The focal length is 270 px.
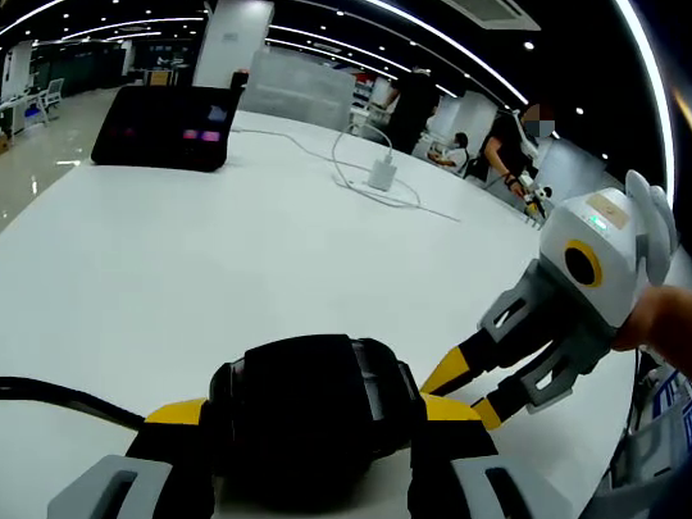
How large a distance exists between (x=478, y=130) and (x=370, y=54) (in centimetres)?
290.4

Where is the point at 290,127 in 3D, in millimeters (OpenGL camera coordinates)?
(-169, 426, -786)

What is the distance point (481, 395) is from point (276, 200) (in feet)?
1.080

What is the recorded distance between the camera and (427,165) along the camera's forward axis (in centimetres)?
111.9

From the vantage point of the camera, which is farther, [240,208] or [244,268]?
[240,208]

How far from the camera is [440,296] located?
0.995 ft

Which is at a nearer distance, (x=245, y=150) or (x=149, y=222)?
(x=149, y=222)

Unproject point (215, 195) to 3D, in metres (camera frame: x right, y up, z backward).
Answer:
(-0.162, 0.083, -0.308)

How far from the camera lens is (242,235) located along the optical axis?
26.3 cm

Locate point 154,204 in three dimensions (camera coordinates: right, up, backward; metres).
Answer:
(-0.217, 0.068, -0.251)

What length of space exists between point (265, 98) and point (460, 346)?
1.105m

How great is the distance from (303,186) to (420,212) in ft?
0.805

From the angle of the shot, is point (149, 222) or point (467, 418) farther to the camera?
point (149, 222)

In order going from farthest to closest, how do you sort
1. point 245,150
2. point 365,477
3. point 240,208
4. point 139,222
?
point 245,150
point 240,208
point 139,222
point 365,477

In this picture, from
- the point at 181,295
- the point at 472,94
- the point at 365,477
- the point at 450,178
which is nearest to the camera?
the point at 365,477

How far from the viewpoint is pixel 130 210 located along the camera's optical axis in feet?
0.743

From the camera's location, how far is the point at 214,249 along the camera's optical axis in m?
0.231

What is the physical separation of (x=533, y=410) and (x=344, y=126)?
45.94 inches

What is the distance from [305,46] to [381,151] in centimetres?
588.6

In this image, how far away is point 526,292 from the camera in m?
0.156

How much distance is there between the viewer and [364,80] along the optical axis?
5353 mm

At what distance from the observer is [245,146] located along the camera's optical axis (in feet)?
1.642

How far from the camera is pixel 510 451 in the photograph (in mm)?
158
